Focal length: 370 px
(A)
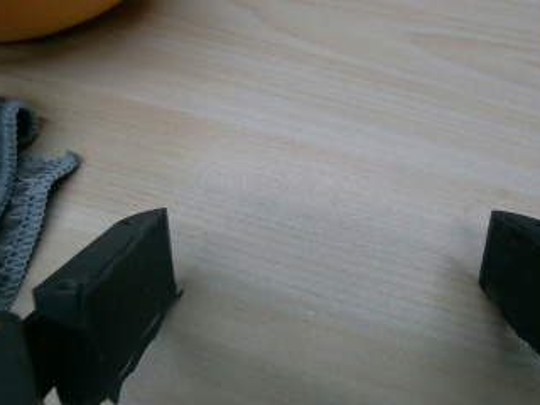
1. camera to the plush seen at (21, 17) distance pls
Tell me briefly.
5.0 inches.
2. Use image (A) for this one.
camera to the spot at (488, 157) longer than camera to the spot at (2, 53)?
nope
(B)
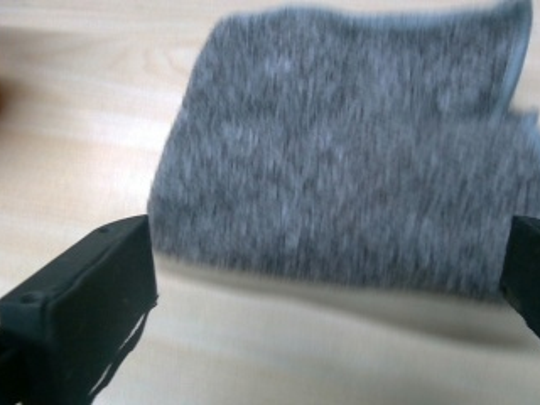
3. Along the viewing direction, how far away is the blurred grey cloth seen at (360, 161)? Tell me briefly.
Close to 5.3 inches.
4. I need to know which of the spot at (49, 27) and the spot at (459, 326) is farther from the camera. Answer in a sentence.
It's the spot at (49, 27).
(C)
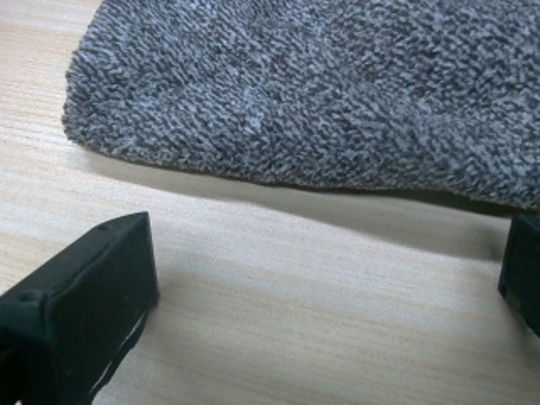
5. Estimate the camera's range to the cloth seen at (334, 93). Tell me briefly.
Approximately 3.9 inches.
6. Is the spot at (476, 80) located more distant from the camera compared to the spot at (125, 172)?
nope
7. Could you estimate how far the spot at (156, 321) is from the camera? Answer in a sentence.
It's roughly 3.8 inches from the lens.
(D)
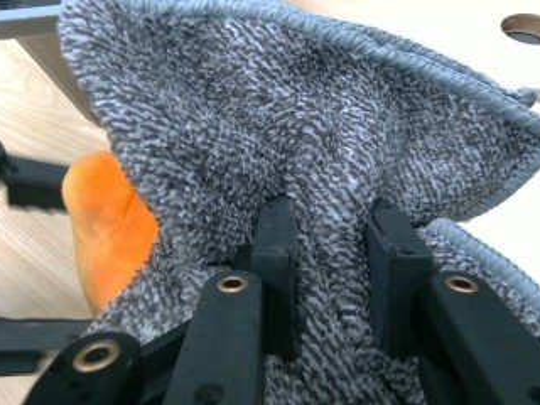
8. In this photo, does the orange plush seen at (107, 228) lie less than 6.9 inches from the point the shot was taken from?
yep
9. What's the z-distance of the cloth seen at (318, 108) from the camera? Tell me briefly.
3.7 inches from the camera.
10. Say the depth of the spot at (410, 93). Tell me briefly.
Roughly 3.9 inches.
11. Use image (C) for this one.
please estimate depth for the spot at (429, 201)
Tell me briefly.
Somewhere near 4.2 inches.
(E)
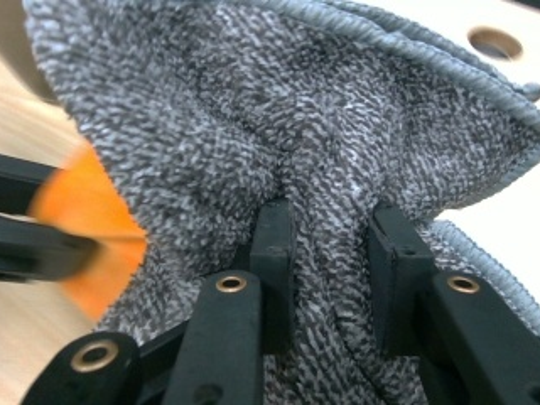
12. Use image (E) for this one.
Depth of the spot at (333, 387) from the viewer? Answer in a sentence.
It's roughly 2.9 inches from the lens.
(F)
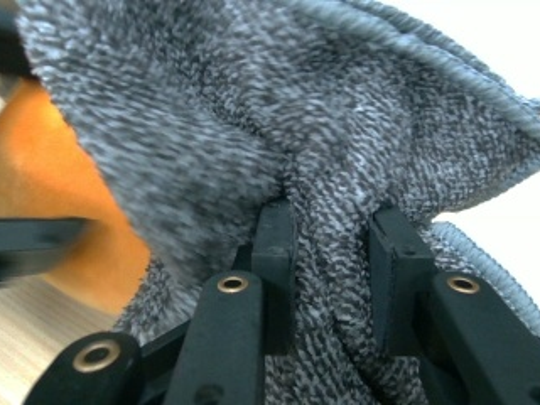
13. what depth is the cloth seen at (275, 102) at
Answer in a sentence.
Its depth is about 3.3 inches.
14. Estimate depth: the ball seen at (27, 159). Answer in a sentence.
The depth is 3.9 inches.
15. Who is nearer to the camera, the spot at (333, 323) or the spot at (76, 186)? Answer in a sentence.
The spot at (333, 323) is nearer the lens.
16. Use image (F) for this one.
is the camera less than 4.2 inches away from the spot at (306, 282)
yep
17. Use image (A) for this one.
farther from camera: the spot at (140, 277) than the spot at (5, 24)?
nope
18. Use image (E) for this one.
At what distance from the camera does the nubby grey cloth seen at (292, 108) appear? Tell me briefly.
Somewhere near 3.4 inches.
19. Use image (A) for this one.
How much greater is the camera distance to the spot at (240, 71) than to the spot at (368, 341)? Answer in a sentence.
The spot at (240, 71) is 1.9 inches farther back.
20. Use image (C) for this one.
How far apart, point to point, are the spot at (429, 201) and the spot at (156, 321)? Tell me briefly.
Around 3.3 inches, point to point.
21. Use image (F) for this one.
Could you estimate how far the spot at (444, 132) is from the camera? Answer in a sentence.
It's roughly 3.4 inches from the lens.
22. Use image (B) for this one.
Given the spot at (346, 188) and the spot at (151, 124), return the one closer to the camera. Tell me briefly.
The spot at (346, 188), it seems.
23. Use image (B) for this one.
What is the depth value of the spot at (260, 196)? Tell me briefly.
5.5 inches or so.
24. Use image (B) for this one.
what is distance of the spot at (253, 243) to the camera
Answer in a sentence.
The camera is 5.3 inches from the spot at (253, 243).
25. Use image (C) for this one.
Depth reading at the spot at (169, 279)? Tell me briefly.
Roughly 3.9 inches.
